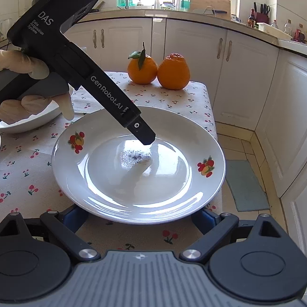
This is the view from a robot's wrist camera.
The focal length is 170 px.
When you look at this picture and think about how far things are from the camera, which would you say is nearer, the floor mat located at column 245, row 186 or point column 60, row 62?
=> point column 60, row 62
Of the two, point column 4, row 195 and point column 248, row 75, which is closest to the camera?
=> point column 4, row 195
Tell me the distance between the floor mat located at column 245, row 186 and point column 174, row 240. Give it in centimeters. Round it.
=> 92
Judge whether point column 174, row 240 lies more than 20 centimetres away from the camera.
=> No.
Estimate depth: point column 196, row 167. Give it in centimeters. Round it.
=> 17
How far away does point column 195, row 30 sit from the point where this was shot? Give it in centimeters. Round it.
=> 86
